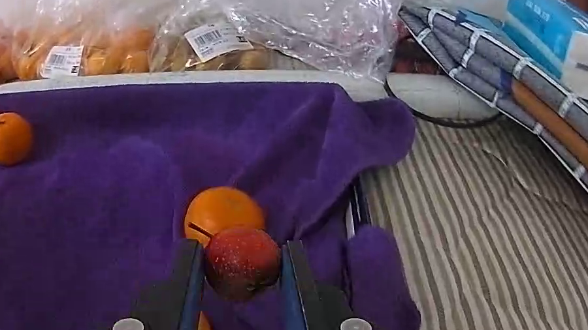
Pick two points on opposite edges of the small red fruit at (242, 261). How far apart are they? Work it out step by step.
Physical span ≈ 2.2 cm
Edges: (242, 227), (242, 300)
Span in the image = 300 − 227 = 73 px
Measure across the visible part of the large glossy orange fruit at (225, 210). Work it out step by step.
Physical span ≈ 3.8 cm
Edges: (184, 223), (256, 202)
Span in the image = √((256 − 184)² + (223 − 202)²) = 75 px
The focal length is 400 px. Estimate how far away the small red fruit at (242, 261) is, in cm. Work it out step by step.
Depth = focal length × physical span / span in the image = 400 × 2.2 / 73 = 12.1 cm
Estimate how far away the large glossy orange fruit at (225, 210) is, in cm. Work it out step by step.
Depth = focal length × physical span / span in the image = 400 × 3.8 / 75 = 20.3 cm
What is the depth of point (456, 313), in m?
0.174
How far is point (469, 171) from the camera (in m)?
0.253
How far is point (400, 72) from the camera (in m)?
0.309
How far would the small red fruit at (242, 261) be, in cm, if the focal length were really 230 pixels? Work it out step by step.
Depth = focal length × physical span / span in the image = 230 × 2.2 / 73 = 6.9 cm
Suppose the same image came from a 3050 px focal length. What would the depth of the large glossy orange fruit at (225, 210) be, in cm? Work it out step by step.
Depth = focal length × physical span / span in the image = 3050 × 3.8 / 75 = 154.5 cm
